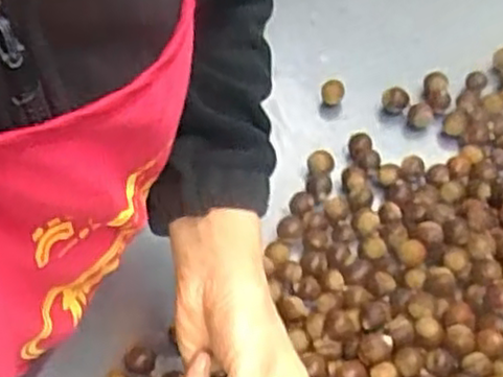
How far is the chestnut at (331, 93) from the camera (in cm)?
73.5
